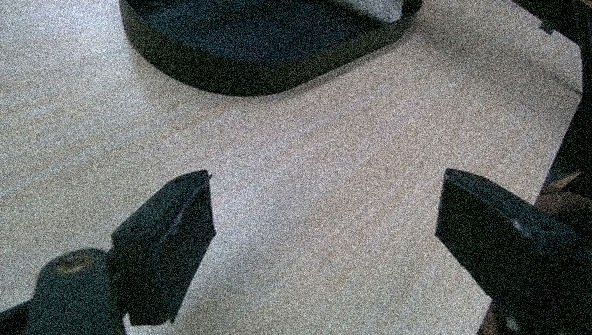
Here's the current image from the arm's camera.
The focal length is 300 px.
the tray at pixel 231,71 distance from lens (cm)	18.4
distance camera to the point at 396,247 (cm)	17.5
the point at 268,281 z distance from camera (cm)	14.5
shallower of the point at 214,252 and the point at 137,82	point at 214,252
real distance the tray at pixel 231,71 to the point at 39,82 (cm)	10.3
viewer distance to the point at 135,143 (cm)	16.3
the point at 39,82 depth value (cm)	16.5
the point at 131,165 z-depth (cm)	15.6
